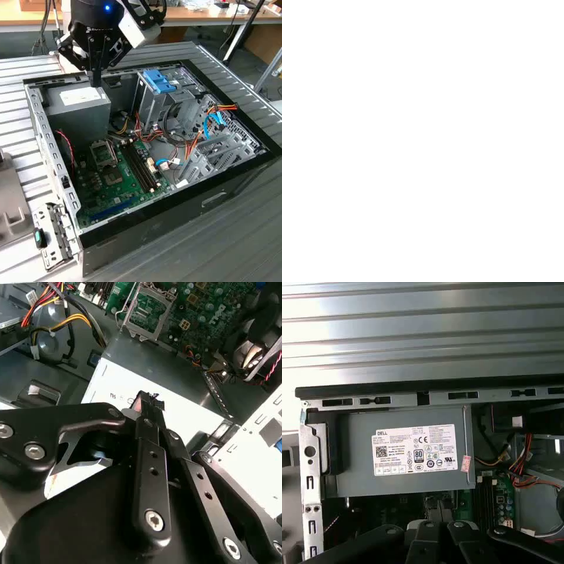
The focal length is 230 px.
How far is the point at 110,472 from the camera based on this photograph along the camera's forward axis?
8.5cm

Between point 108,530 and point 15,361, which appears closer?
point 108,530

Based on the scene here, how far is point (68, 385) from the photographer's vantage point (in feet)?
1.076

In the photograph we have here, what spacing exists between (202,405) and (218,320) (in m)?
0.149

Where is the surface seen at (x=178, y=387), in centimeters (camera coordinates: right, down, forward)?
(3.6, -3.5, 22.7)

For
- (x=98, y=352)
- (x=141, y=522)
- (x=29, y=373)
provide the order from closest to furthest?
(x=141, y=522) < (x=29, y=373) < (x=98, y=352)

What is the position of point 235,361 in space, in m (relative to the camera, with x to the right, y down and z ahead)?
(0.100, -0.065, 0.248)

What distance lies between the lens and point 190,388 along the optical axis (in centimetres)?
24.7

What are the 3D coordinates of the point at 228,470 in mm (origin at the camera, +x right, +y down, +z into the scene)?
(175, 96, 473)

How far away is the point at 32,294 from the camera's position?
26.7 cm

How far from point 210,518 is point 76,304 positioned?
30.0cm

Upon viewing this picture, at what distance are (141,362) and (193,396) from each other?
2.43 inches

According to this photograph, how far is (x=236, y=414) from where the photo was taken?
243 millimetres

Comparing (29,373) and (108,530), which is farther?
(29,373)

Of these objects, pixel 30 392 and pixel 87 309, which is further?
pixel 87 309

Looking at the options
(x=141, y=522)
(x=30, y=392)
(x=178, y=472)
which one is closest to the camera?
(x=141, y=522)

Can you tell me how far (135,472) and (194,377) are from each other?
229 millimetres

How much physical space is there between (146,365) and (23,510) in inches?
7.59

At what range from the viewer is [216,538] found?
0.066 m

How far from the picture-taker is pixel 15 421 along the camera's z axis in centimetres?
7.8

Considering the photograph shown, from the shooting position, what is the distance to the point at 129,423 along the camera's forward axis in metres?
0.122

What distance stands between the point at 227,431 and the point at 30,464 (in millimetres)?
199

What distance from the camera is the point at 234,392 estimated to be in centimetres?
27.2
